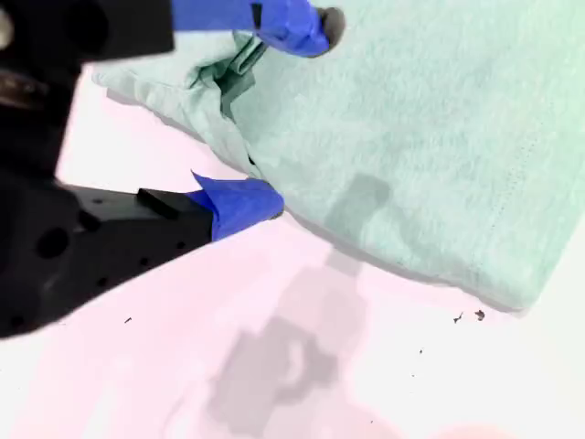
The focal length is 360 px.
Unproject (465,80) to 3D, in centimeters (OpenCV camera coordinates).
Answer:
(5.2, -4.4, 10.9)

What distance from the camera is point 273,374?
0.129m

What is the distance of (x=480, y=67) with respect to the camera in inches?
4.21

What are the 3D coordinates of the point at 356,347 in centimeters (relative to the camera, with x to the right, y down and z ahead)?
(1.9, 3.9, 11.3)

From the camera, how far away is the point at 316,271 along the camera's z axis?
12.6cm

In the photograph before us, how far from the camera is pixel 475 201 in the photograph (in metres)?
0.101

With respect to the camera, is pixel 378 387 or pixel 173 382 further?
pixel 173 382

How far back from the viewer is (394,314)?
4.27 inches

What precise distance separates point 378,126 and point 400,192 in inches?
0.98

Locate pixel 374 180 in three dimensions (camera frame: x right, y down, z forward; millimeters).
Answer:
(26, -14, 117)

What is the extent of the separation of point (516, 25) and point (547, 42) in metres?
0.010

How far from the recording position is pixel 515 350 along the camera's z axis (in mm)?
90

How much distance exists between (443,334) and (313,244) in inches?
2.00

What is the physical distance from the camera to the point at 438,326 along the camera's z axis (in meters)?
0.101

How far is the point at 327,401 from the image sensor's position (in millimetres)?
116

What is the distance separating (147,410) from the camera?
0.529 feet

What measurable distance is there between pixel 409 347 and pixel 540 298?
37mm

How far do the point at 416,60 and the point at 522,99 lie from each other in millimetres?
35

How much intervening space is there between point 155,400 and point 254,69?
5.88 inches

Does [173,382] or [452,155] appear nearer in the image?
[452,155]

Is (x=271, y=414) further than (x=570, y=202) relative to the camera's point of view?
Yes
